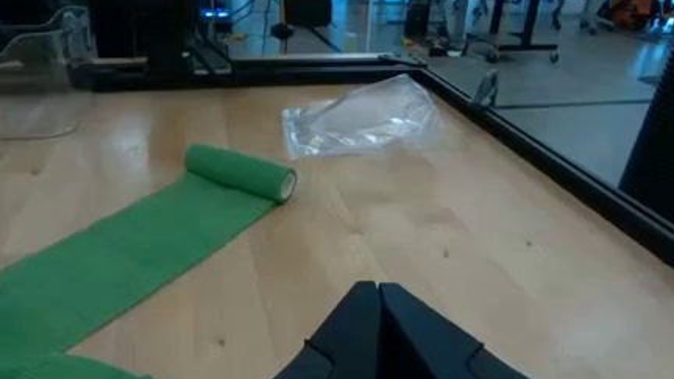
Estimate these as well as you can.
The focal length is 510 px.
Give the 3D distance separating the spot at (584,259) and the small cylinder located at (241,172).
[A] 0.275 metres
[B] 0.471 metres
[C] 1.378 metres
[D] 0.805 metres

A

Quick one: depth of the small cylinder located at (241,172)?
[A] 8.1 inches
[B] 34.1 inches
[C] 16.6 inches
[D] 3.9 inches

C

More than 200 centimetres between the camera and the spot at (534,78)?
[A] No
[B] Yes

B

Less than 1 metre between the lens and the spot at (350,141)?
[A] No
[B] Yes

B

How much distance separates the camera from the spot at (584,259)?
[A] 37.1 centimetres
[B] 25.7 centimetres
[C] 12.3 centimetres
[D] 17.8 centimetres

A

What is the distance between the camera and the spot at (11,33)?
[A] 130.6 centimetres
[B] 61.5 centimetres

B

